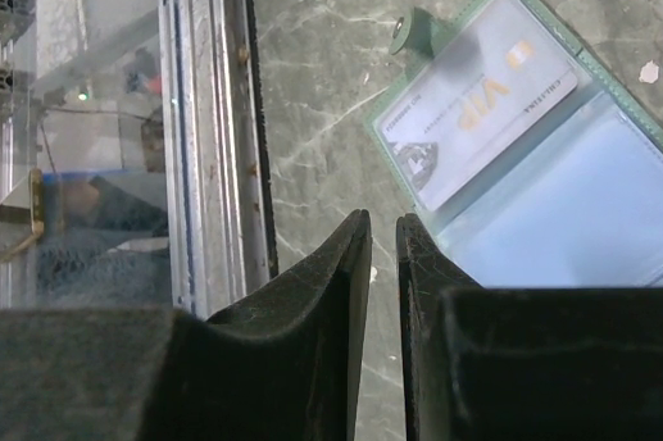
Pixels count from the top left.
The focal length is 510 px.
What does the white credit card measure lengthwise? close to 9.1 centimeters
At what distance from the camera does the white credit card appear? Estimated at 21.3 centimeters.
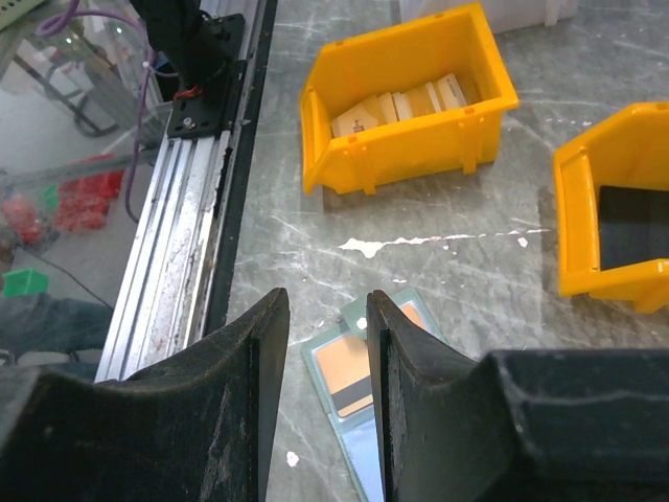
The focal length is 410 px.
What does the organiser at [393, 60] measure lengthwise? close to 18.3 centimeters
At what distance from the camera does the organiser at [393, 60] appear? Estimated at 37.6 centimeters.
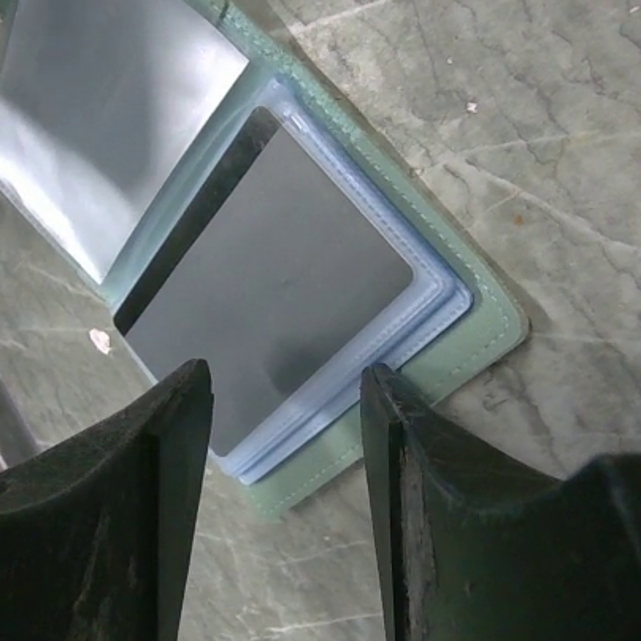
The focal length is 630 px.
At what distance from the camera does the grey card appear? Estimated at 15.3 centimeters.
